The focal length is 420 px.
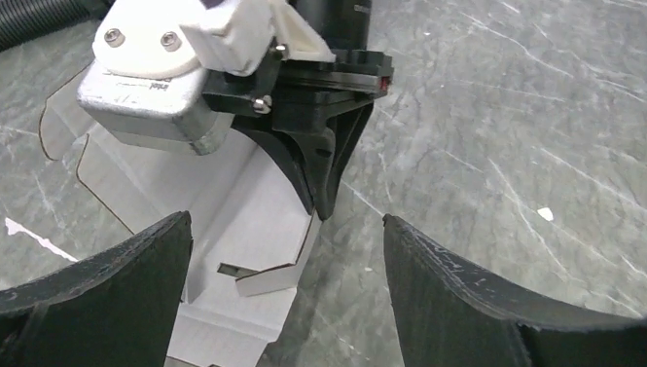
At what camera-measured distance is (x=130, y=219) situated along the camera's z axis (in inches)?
9.05

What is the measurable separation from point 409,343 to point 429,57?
332 mm

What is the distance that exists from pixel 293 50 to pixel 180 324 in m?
0.18

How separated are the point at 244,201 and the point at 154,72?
197 millimetres

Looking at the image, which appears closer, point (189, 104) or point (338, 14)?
point (189, 104)

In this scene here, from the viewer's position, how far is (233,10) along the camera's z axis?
0.09 metres

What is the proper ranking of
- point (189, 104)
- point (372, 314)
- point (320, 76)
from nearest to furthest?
point (189, 104) → point (320, 76) → point (372, 314)

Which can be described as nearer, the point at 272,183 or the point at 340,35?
the point at 340,35

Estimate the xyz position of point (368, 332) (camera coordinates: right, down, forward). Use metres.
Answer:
(0.026, 0.086, 0.248)

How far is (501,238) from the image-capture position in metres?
0.28

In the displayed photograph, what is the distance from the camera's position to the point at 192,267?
269mm

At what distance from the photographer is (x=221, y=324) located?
0.24 metres

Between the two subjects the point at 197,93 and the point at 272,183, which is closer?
the point at 197,93

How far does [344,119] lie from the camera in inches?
9.18

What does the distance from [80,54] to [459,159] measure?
0.41 m

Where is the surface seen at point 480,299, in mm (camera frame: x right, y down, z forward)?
(28, 21, 78)

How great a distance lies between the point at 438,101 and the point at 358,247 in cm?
15.5

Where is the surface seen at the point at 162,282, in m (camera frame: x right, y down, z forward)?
(-0.046, 0.028, 0.117)

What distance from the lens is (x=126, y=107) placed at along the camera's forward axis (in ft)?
0.37

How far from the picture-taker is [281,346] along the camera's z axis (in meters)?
0.25

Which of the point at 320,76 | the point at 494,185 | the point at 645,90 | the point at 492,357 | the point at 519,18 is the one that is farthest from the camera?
the point at 519,18

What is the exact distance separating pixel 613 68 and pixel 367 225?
0.27 meters

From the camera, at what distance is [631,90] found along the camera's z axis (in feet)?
1.15
